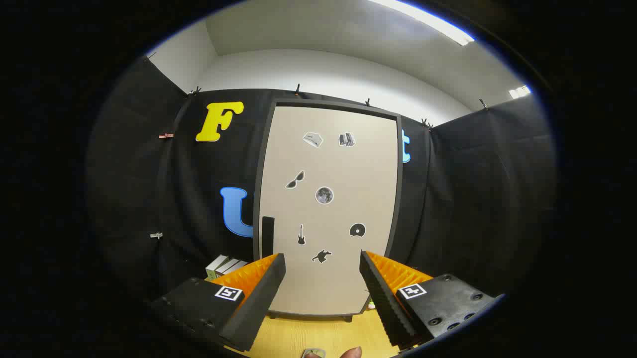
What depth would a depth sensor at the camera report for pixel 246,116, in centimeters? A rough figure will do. 83 centimetres.
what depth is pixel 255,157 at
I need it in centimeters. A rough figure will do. 83 centimetres.
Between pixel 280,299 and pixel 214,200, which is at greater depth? Pixel 214,200.
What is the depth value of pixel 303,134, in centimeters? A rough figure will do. 40 centimetres.
